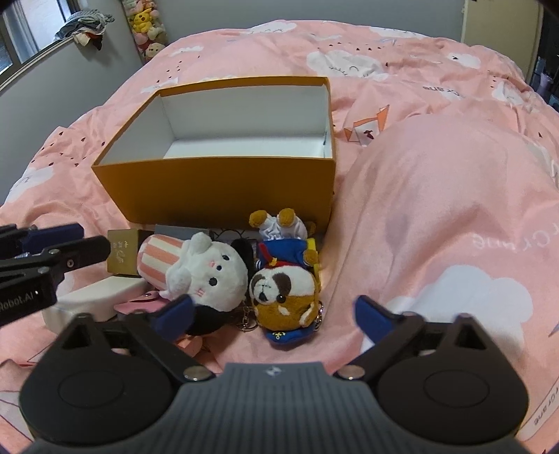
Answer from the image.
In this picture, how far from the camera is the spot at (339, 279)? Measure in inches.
Approx. 10.5 inches
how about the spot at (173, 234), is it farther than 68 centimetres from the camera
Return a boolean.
False
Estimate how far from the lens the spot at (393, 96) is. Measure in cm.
Approx. 38.7 centimetres
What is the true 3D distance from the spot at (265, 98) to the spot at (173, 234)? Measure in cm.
Approx. 26.7 centimetres
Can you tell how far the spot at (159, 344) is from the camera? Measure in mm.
Approx. 67 millimetres
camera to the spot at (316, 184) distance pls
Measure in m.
Approx. 0.255 metres
